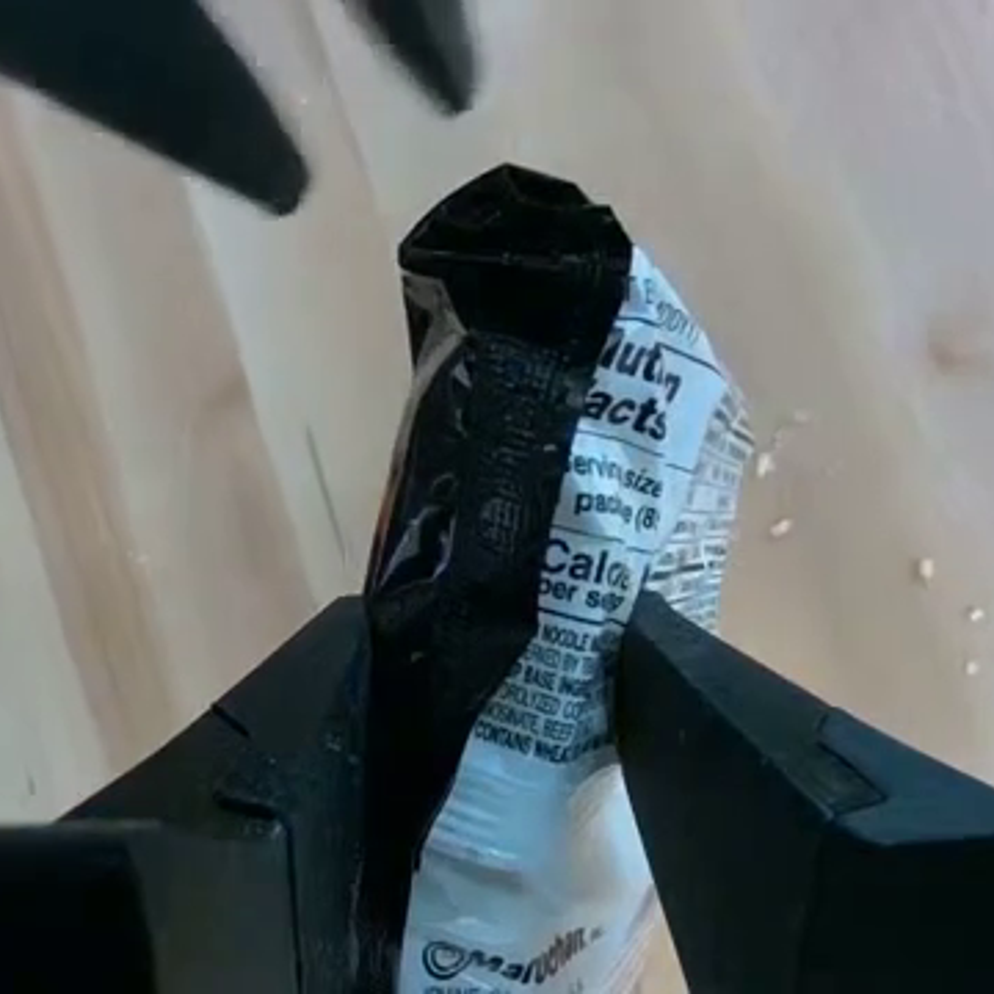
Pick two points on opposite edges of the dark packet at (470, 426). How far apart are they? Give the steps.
Physical size: about 7.2 cm
Endpoints: (364, 828), (537, 174)
Apparent size = sqrt((537 - 364)^2 + (828 - 174)^2) = 676 px
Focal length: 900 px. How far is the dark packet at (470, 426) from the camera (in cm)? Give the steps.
Distance = focal length * physical size / apparent size = 900 * 7.2 / 676 = 9.6 cm
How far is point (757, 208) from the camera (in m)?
0.164
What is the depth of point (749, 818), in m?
0.073
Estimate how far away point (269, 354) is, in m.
0.195
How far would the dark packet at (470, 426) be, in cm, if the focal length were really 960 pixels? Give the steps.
Distance = focal length * physical size / apparent size = 960 * 7.2 / 676 = 10.2 cm
